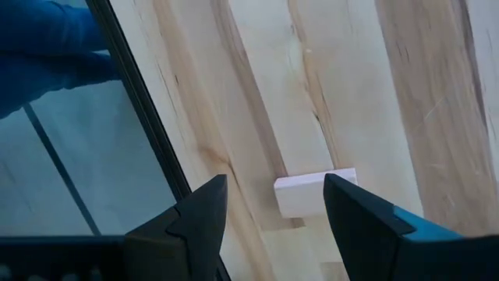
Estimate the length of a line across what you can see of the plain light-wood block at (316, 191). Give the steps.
Actual span ~ 3.1 cm
Opposite edges: (314, 173), (319, 214)
Span in pixels = sqrt((319 - 314)**2 + (214 - 173)**2) = 41 px
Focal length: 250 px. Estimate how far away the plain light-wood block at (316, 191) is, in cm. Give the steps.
Distance from the camera = focal length * actual span / span in pixels = 250 * 3.1 / 41 = 18.9 cm
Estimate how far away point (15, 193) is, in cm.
172.8
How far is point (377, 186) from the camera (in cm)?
18.8
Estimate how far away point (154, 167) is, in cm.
131.7
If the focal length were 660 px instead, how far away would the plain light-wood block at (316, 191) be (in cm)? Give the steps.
Distance from the camera = focal length * actual span / span in pixels = 660 * 3.1 / 41 = 49.9 cm
